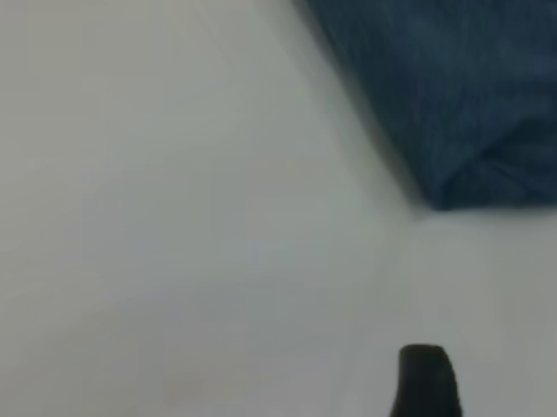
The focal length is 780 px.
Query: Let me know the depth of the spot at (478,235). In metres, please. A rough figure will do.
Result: roughly 0.48 m
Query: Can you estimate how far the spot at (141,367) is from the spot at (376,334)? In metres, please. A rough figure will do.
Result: roughly 0.13 m
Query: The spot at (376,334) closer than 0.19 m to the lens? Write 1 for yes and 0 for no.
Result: 0
